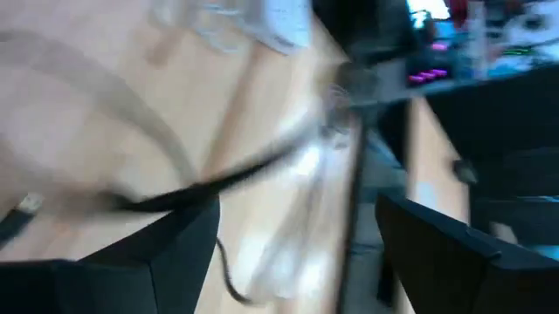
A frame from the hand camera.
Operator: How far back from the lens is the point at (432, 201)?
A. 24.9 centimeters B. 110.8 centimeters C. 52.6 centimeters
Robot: B. 110.8 centimeters
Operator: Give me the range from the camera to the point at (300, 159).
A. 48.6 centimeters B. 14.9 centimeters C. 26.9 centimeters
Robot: A. 48.6 centimeters
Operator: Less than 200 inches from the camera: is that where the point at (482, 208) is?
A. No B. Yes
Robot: B. Yes
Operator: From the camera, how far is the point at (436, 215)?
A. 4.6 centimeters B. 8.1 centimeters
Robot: B. 8.1 centimeters
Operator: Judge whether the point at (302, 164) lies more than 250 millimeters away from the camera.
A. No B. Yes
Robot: B. Yes
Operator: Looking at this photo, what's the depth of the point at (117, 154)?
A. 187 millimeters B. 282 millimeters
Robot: B. 282 millimeters
